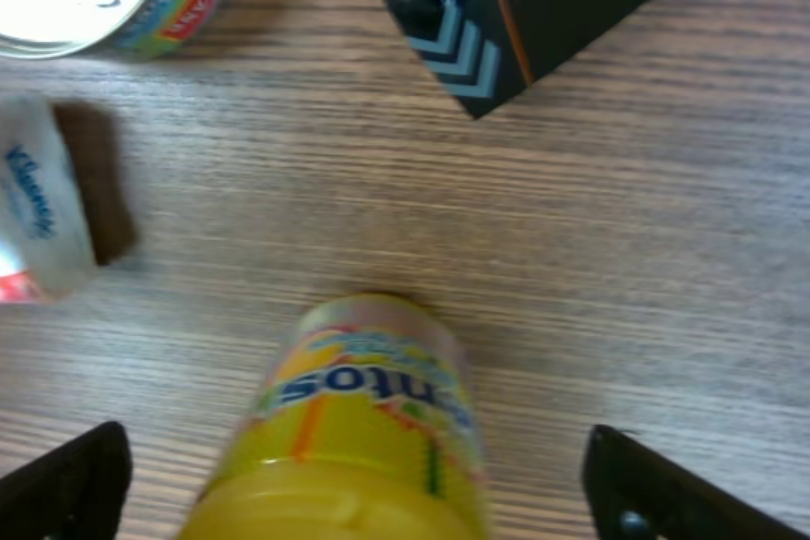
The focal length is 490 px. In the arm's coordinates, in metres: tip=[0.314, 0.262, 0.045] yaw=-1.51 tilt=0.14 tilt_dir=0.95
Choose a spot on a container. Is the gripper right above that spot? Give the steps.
Container: pixel (350, 464)
Spot straight below the gripper: (377, 323)
Error right in the image ≈ 0.001 m
Error up in the image ≈ 0.010 m, ignoring height (the point only appears below the landing spot because of the viewpoint)
Image right, in the arm's axes = (cos(yaw), sin(yaw)) = (cos(-1.51), sin(-1.51)) = (0.061, -0.998)
Image up, in the arm's axes = (-sin(yaw), cos(yaw)) = (0.998, 0.061)
Move = error right · image right + error up · image up = 0.001 · (0.061, -0.998) + 0.010 · (0.998, 0.061) = (0.010, 0.000) m
Target = tip + move = (0.314, 0.262) + (0.010, 0.000) = (0.324, 0.262) m
Distance to move = √(0.010² + 0.000²) = 0.010 m
Lined up (within 0.02 m)? 0.010 < 0.02, so yes
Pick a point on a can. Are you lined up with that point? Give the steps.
Can: pixel (20, 29)
Spot straight below the gripper: (377, 323)
Error right in the image ≈ -0.073 m
Error up in the image ≈ 0.078 m
Image right, in the arm's axes = (cos(yaw), sin(yaw)) = (cos(-1.51), sin(-1.51)) = (0.061, -0.998)
Image up, in the arm's axes = (-sin(yaw), cos(yaw)) = (0.998, 0.061)
Move = error right · image right + error up · image up = -0.073 · (0.061, -0.998) + 0.078 · (0.998, 0.061) = (0.073, 0.078) m
Target = tip + move = (0.314, 0.262) + (0.073, 0.078) = (0.387, 0.340) m
Distance to move = √(0.073² + 0.078²) = 0.107 m
Lined up (within 0.02 m)? 0.107 ≥ 0.02, so no
